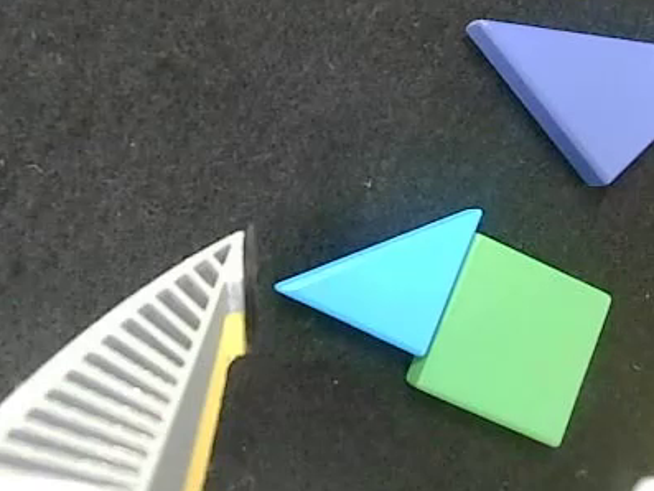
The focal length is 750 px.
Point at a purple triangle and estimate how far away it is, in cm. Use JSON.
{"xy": [603, 93], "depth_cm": 16.8}
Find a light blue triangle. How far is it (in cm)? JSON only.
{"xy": [386, 282], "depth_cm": 15.3}
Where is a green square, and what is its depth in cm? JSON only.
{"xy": [509, 335], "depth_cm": 15.7}
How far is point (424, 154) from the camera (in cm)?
16.6
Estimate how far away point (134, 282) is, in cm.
15.2
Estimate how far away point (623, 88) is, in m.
0.169
